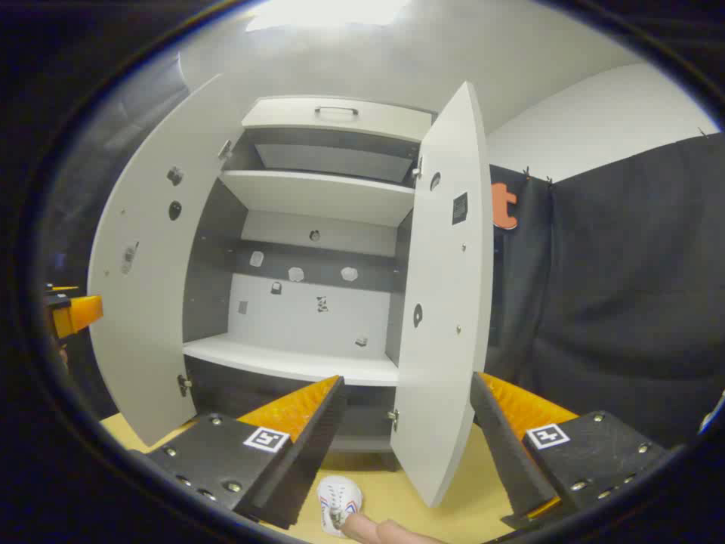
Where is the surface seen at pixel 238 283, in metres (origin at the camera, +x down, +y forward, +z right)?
(0.039, 0.706, -0.404)

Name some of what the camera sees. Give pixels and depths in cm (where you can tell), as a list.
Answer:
- handle (336, 112): 50.1 cm
- back panel (307, 321): 72.3 cm
- white shoe (339, 500)
- yellow floor (409, 496)

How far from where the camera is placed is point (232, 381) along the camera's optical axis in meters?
0.600

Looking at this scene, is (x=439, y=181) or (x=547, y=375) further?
(x=547, y=375)

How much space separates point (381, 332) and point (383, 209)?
42.2 centimetres

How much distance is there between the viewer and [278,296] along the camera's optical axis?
0.719m

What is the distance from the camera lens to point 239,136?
1.540 feet

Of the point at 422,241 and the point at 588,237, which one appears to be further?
the point at 588,237

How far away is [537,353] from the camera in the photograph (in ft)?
2.763

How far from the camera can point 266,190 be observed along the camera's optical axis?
1.902ft

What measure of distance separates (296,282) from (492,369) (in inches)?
36.16

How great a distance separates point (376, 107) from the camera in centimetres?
51.2

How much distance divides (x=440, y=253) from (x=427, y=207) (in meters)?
0.129

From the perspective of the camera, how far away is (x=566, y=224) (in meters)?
0.841

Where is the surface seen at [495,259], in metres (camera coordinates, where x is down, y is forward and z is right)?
(-0.066, 0.943, 0.577)

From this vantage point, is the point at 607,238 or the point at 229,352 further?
the point at 607,238

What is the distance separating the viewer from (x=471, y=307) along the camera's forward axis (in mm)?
212

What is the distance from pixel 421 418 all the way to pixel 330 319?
49.4 cm
